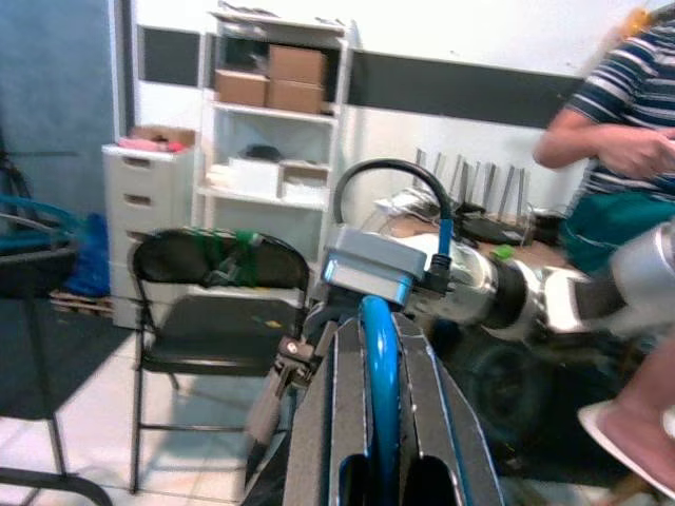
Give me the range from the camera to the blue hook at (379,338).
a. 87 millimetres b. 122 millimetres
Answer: a.
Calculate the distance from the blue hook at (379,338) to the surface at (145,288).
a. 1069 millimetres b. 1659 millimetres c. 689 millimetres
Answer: a.
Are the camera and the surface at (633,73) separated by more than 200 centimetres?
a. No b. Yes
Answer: a.
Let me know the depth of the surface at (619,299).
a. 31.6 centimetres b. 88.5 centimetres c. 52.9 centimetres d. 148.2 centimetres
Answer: a.
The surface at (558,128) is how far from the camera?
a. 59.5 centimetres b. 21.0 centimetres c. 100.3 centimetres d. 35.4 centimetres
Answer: c.
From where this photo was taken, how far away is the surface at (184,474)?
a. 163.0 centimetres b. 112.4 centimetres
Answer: b.
